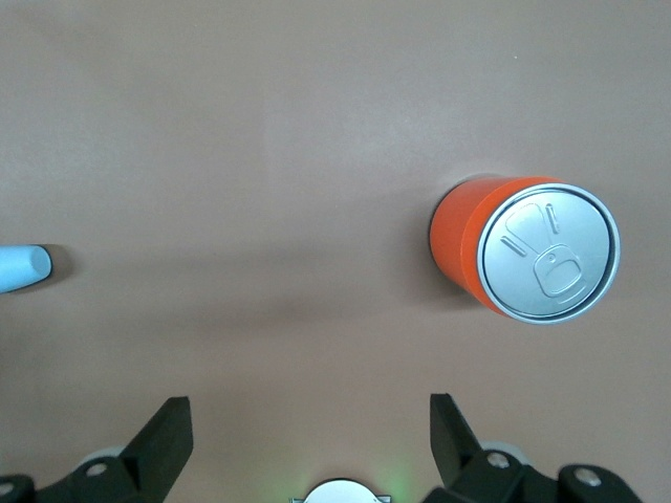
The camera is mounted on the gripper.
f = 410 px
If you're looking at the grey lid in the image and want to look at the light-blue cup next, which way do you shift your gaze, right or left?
left

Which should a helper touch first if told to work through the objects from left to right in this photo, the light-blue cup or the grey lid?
the light-blue cup

